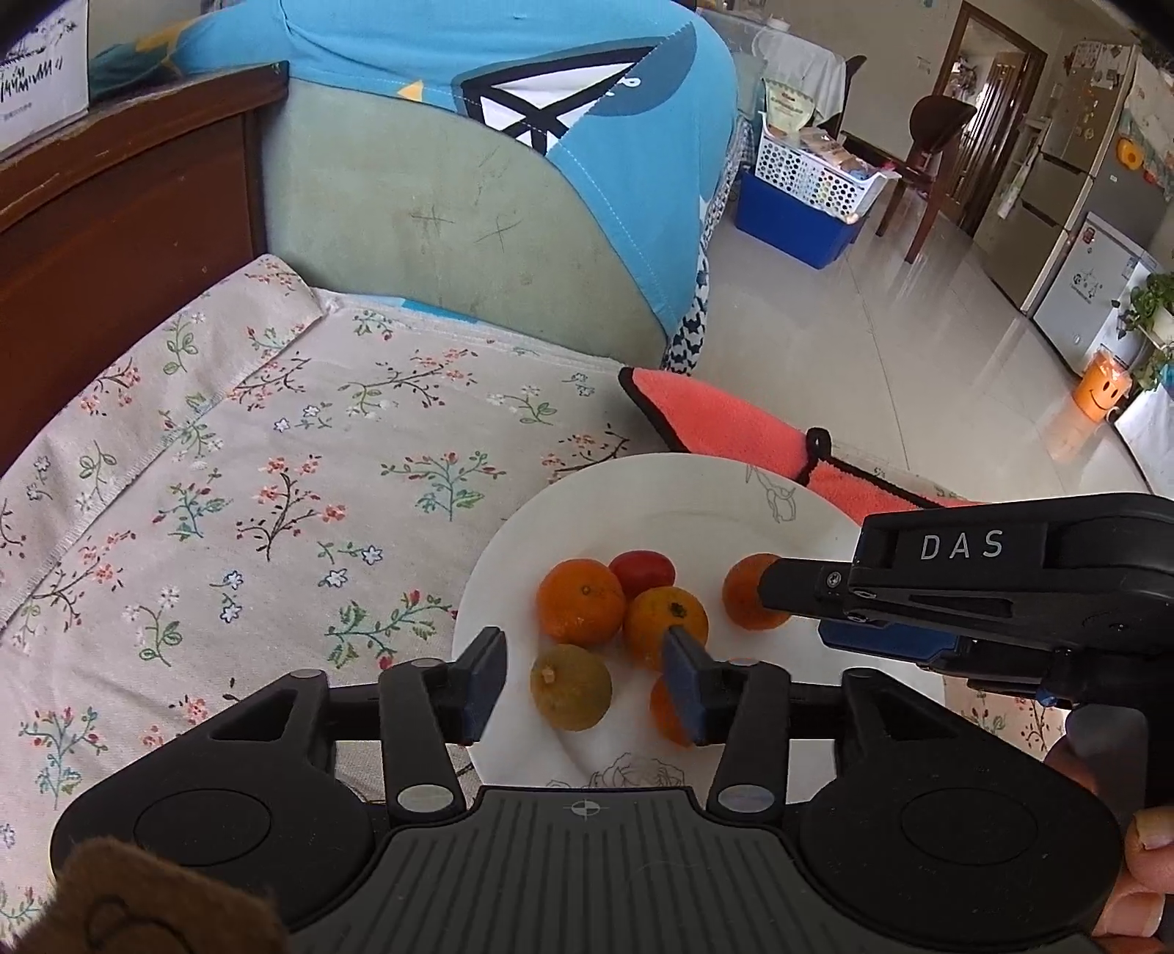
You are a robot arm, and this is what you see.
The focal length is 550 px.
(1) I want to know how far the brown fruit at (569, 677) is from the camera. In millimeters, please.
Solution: Roughly 170 millimeters.
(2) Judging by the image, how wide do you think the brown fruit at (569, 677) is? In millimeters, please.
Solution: Roughly 27 millimeters.
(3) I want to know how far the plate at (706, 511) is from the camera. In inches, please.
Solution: Roughly 9.8 inches.
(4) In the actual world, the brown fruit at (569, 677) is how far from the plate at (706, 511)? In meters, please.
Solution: Roughly 0.113 meters.
